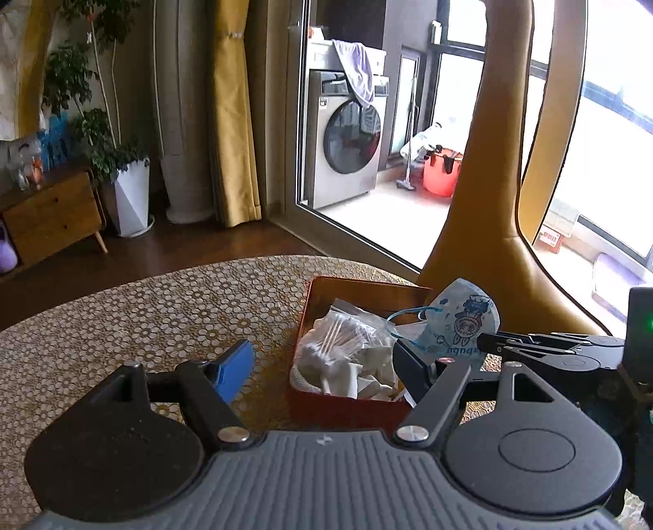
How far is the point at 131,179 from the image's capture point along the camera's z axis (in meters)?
1.216

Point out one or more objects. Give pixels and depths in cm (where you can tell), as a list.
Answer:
- red box [351,406]: 28.1 cm
- gold floral cloth [143,310]: 41.9 cm
- wooden cabinet [53,216]

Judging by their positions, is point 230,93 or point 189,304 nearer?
point 189,304

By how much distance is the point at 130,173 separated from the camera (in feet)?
3.918

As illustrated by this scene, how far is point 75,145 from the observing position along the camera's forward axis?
106.2 centimetres

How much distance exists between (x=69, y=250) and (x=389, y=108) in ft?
7.181

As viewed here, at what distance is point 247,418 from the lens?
307mm

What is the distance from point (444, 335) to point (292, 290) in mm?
251

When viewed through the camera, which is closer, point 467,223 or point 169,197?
point 467,223

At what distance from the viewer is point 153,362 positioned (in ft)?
1.145

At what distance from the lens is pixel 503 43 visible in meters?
0.404

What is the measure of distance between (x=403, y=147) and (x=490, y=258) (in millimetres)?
1944

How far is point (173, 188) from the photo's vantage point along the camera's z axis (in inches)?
56.43

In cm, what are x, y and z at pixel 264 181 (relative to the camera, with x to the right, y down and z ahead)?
(-29.0, -44.9, 146.2)

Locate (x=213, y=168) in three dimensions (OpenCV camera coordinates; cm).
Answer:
(-52.8, -49.9, 135.8)

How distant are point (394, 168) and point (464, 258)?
5.935 feet

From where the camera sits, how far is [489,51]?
43.9 cm

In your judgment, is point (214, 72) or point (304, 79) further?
point (304, 79)
